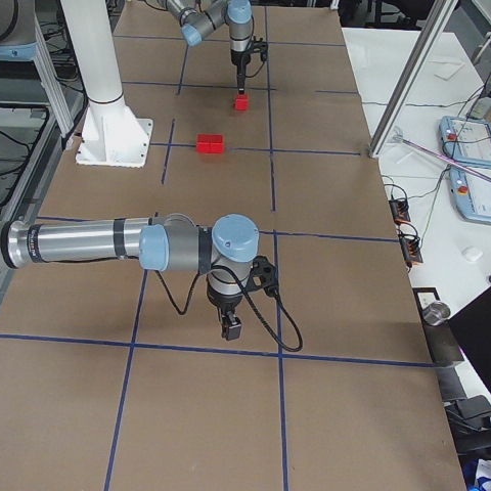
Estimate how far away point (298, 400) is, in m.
0.94
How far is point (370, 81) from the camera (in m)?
1.92
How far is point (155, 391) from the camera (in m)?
0.96
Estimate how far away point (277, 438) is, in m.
0.89
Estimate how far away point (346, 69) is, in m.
1.79
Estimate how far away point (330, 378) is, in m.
0.97
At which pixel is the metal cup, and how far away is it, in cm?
(436, 312), 108.9 cm
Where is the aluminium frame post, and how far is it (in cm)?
(439, 16), 101.8 cm
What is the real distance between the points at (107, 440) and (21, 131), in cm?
235.9
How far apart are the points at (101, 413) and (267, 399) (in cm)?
41.1
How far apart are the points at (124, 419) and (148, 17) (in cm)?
201.3
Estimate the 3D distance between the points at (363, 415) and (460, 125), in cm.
141.8
